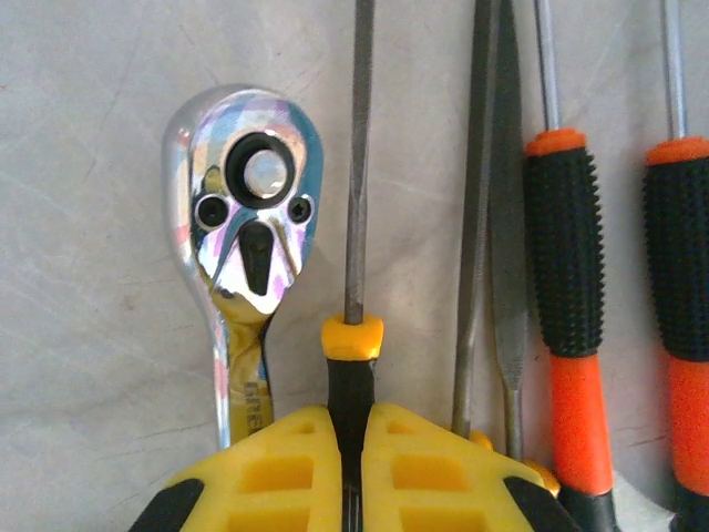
<question>Please verify whether the lens is less than 20 centimetres from the surface at (500, 362). Reply YES or NO.</question>
<answer>YES.</answer>
<question>How far back from the lens is the surface at (383, 326), in cm?</question>
<answer>Roughly 9.9 centimetres.</answer>
<question>Looking at this photo, what's the depth of the surface at (503, 26), in cm?</question>
<answer>Roughly 8.6 centimetres.</answer>
